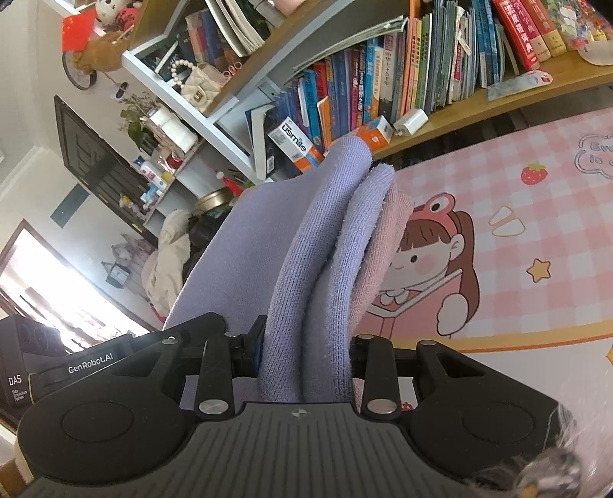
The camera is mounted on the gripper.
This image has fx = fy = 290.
Is it more than 7 in from the camera to the point at (125, 367)?
Answer:
No
Need to know the nearer one: the point at (110, 318) or the point at (274, 141).
Answer:
point at (274, 141)
Camera-to-point at (165, 74) range? (Unit: inches) Number only.
Answer:
20.2
